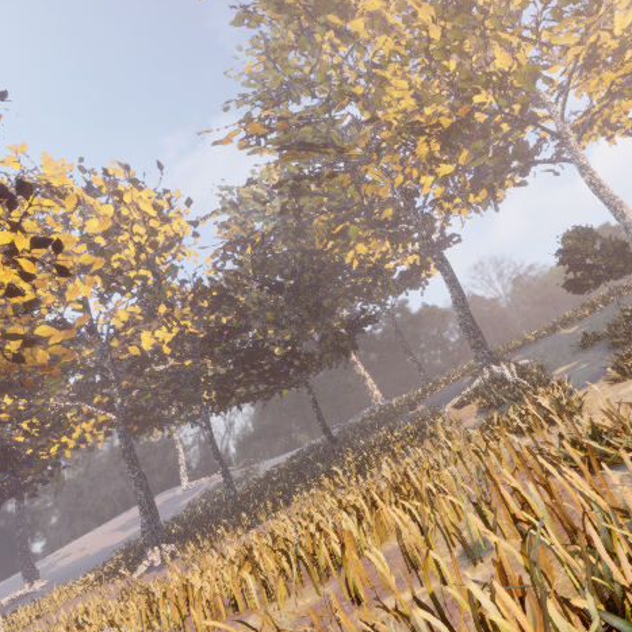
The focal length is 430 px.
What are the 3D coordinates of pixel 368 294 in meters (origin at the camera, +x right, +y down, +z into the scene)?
(5.85, -2.54, 46.01)

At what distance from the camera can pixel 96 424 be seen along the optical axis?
45510 mm

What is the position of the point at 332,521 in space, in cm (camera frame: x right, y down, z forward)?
(49, 515, 1161)

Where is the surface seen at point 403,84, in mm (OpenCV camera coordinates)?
(6060, -15870, 27714)

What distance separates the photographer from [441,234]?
46.5 metres

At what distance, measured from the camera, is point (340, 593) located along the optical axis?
8.73 m

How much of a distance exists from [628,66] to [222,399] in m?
36.3

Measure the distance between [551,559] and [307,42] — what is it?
39.5m

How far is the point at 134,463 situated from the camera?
132 feet

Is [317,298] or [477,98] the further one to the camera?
[317,298]

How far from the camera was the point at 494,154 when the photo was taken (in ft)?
125

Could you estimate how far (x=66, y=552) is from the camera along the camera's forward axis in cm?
7816

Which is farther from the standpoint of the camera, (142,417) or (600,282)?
(142,417)

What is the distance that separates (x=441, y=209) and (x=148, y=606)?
32.6 m

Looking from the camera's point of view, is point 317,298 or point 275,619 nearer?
point 275,619

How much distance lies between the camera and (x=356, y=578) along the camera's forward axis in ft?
25.2

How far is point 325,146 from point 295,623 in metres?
24.1

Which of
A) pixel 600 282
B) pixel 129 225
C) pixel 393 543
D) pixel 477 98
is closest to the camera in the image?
pixel 393 543

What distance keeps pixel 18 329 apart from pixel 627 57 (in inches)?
1524

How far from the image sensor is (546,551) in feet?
20.2

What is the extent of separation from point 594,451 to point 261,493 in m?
31.7

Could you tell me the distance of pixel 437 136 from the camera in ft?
88.4

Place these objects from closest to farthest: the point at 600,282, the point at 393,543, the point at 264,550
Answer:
the point at 393,543
the point at 264,550
the point at 600,282
